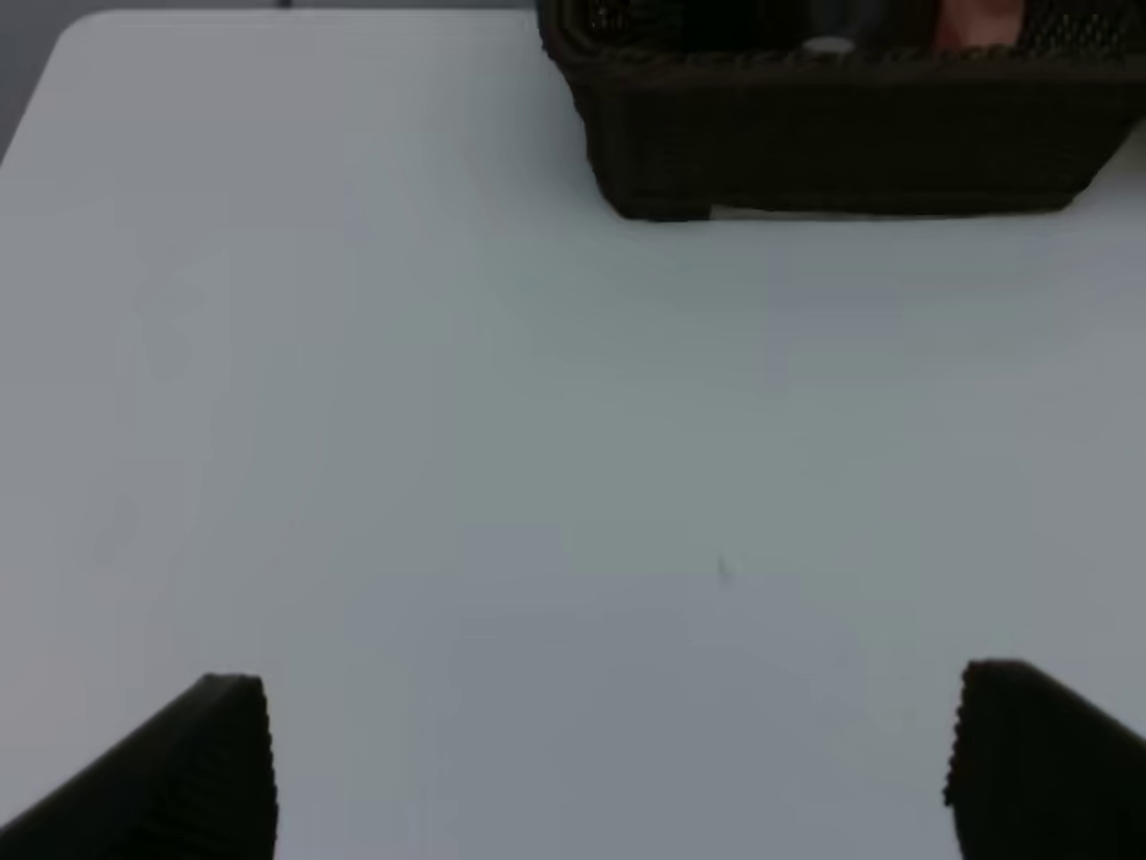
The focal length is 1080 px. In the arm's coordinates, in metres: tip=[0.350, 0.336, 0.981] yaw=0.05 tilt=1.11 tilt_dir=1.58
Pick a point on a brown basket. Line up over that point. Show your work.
Brown basket: pixel (842, 151)
Spot straight below the gripper: below the image
Offset right in the image ≈ 0.132 m
Offset up in the image ≈ 0.360 m
Image right, in the arm's axes = (cos(yaw), sin(yaw)) = (cos(0.05), sin(0.05)) = (0.999, 0.050)
Image up, in the arm's axes = (-sin(yaw), cos(yaw)) = (-0.050, 0.999)
Move = offset right × image right + offset up × image up = 0.132 × (0.999, 0.050) + 0.360 × (-0.050, 0.999) = (0.114, 0.366) m
Goal = tip + move = (0.350, 0.336) + (0.114, 0.366) = (0.464, 0.702) m
Distance to move = √(0.114² + 0.366²) = 0.383 m
Lined up already (within 0.02 m)? 0.383 ≥ 0.02, so no
